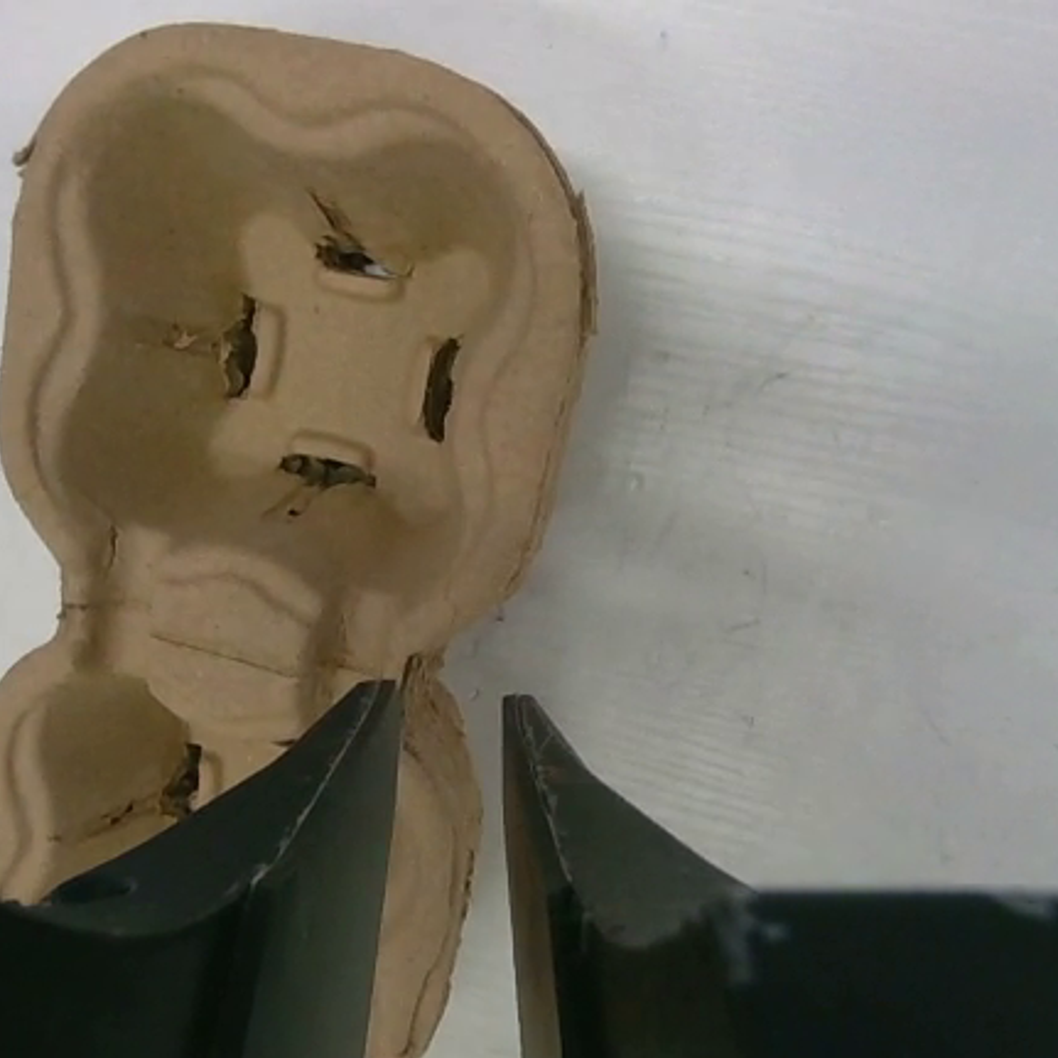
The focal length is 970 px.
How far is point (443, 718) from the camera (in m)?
0.197
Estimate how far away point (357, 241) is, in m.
0.196
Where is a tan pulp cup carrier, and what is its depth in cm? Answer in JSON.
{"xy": [300, 320], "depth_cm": 20.6}
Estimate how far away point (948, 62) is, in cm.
19.7
